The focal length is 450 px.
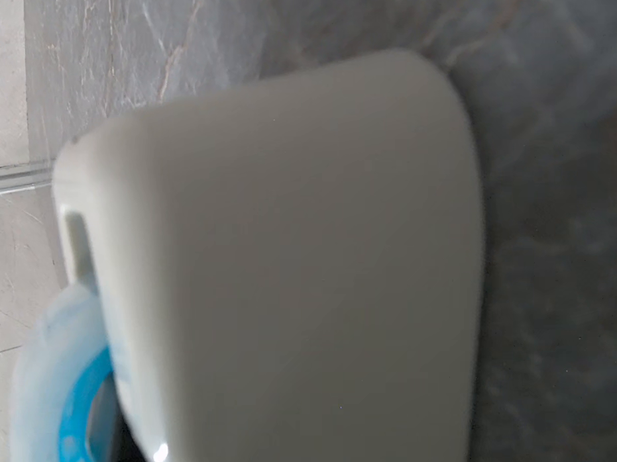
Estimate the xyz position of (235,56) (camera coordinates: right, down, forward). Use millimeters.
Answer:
(-19, -39, 110)

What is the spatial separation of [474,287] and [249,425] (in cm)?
3.6

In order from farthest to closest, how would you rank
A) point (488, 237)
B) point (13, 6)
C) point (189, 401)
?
point (13, 6) > point (488, 237) > point (189, 401)

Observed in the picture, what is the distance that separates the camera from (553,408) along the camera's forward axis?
6.6 centimetres

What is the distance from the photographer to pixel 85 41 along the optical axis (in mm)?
215

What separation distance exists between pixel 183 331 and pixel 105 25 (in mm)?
184

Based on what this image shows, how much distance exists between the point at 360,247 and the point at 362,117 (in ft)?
0.050

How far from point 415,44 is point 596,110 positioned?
2.5 cm

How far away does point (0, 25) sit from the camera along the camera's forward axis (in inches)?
16.04

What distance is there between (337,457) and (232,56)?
0.087m

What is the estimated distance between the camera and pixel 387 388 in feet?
0.208

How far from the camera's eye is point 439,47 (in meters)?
0.070

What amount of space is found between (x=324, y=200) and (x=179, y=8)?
0.100 m

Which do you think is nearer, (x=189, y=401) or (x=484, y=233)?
(x=189, y=401)

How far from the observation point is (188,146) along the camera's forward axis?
0.157 ft

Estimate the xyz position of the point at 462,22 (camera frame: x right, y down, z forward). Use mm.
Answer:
(18, -24, 67)

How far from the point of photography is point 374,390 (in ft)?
0.204

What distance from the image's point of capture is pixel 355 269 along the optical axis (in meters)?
0.057

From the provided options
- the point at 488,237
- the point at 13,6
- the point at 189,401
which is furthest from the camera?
the point at 13,6

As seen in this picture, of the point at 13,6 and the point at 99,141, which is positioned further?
the point at 13,6

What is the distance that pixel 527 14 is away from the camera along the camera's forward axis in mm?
61

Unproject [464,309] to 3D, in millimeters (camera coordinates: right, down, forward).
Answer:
(20, 11, 68)
